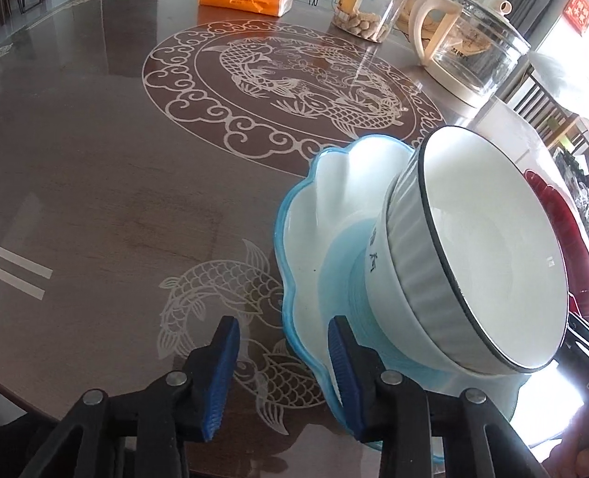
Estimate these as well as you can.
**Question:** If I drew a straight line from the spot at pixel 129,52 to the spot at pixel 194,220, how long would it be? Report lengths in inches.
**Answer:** 9.9

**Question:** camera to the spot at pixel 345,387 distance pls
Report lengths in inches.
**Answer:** 3.2

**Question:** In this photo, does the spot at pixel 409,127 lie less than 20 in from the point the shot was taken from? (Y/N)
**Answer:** Y

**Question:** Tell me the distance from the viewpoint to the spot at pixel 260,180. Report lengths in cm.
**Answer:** 18.6

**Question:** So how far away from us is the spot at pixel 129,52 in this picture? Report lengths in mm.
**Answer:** 234

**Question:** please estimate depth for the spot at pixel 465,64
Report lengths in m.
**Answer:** 0.362

